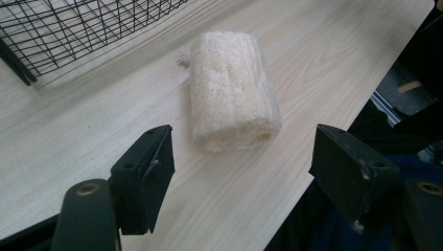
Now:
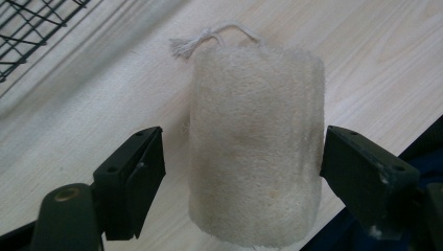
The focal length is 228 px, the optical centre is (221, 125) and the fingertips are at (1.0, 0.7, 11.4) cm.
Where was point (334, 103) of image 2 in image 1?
[283, 102]
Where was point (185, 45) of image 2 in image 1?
[186, 57]
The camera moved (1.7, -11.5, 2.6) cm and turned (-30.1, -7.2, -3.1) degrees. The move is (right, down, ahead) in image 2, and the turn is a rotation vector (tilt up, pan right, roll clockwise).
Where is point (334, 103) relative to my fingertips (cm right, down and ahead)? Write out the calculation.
In image 1: (283, 102)
Lens distortion: small
With the camera's turn undone = (283, 102) rotated by (30.1, 7.2, 3.1) degrees = (340, -39)
Disparity in y = -39 - 103 = -142 px
Pixels from centre = -39 - 125 = -164 px
Depth = (focal length * move down - pixels from centre * move ahead) / disparity = (228 * (-11.5) - (-164) * 2.6) / (-142) = (-2622 - (-426.4)) / (-142) = -2195.6 / (-142) = 15.5 cm
Right of the camera = (x - centre x) * depth / focal length = (334 - 221) * 15.5 / 228 = 7.7 cm
Down from the camera = (y - centre y) * depth / focal length = (103 - 125) * 15.5 / 228 = -1.5 cm
From the fingertips = (right, down, depth) - fingertips = (7.7, -1.5, 15.5) - (1.0, 0.7, 11.4) = (6.7, -2.2, 4.1) cm
Is that point where the fingertips would close? no
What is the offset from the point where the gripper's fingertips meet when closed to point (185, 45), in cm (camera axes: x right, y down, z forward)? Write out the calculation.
In image 1: (186, 57)
Lens distortion: small
With the camera's turn undone = (186, 57) rotated by (30.1, 7.2, 3.1) degrees = (217, -117)
Disparity in y = -117 - 45 = -162 px
Pixels from centre = -117 - 125 = -242 px
Depth = (focal length * move down - pixels from centre * move ahead) / disparity = (228 * (-11.5) - (-242) * 2.6) / (-162) = (-2622 - (-629.2)) / (-162) = -1992.8 / (-162) = 12.3 cm
Right of the camera = (x - centre x) * depth / focal length = (185 - 221) * 12.3 / 228 = -1.9 cm
Down from the camera = (y - centre y) * depth / focal length = (45 - 125) * 12.3 / 228 = -4.3 cm
From the fingertips = (right, down, depth) - fingertips = (-1.9, -4.3, 12.3) - (1.0, 0.7, 11.4) = (-2.9, -5.0, 0.9) cm
Is that point where the fingertips would close? no
